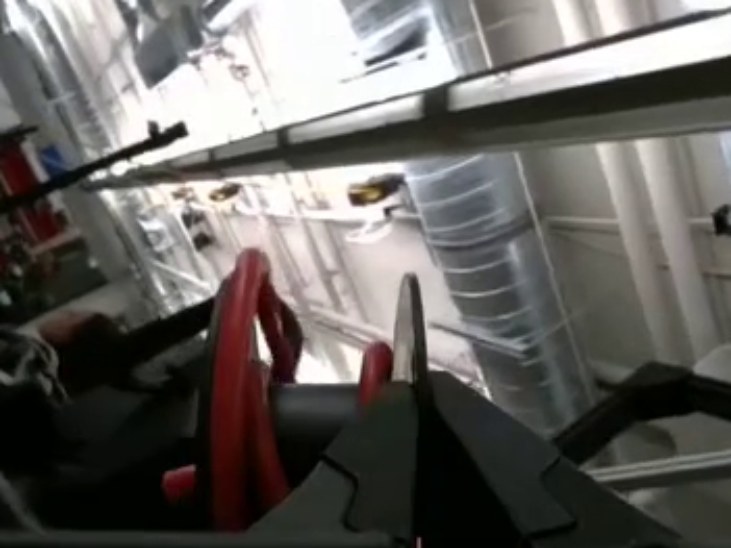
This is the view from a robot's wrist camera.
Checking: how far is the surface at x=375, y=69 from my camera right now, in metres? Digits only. 2.807
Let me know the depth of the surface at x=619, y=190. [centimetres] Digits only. 243.5
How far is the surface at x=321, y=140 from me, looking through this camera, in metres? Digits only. 2.767
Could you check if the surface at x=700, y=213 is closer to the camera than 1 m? No
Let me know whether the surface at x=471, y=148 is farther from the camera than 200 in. No
